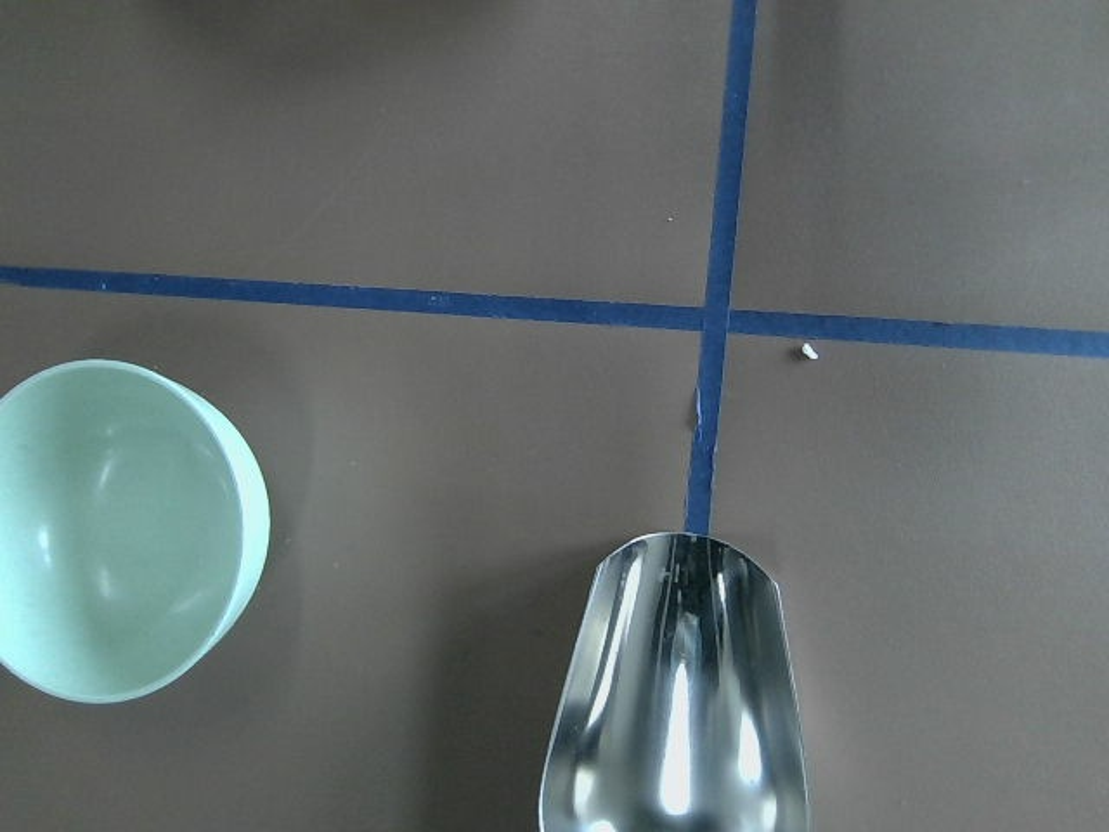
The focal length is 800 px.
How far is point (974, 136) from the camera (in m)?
0.319
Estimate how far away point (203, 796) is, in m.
0.363
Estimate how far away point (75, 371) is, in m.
0.331
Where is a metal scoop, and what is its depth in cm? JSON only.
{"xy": [676, 737], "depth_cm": 30.6}
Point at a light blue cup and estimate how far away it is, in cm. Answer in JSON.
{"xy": [136, 507], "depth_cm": 37.3}
